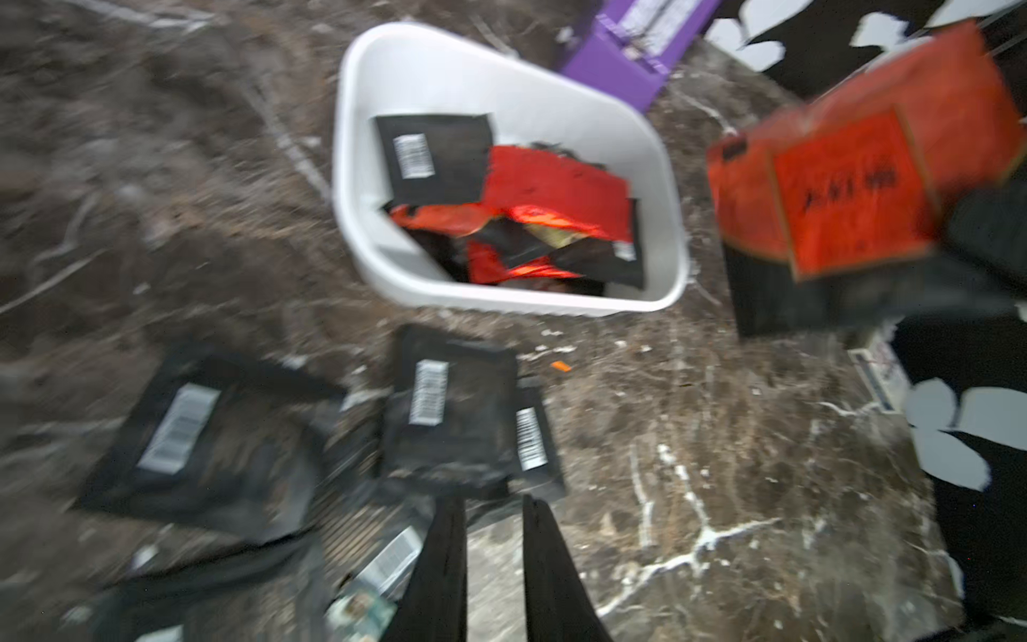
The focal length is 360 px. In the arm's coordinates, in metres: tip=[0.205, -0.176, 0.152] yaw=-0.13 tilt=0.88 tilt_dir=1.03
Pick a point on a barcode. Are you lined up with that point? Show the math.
Barcode: at (173, 442)
Going straight down, the gripper lands at: (407, 474)
Error right in the picture ≈ -0.110 m
Error up in the picture ≈ 0.017 m
Picture right, in the arm's axes = (cos(yaw), sin(yaw)) = (cos(-0.13), sin(-0.13)) = (0.992, -0.130)
Picture up, in the arm's axes = (-sin(yaw), cos(yaw)) = (0.130, 0.992)
Move = error right * picture right + error up * picture up = -0.110 * (0.992, -0.130) + 0.017 * (0.130, 0.992) = (-0.107, 0.031) m
Target = tip + move = (0.205, -0.176) + (-0.107, 0.031) = (0.098, -0.145) m
Distance to move = sqrt((-0.107)^2 + 0.031^2) = 0.111 m
Lined up (within 0.02 m)? 0.111 >= 0.02, so no
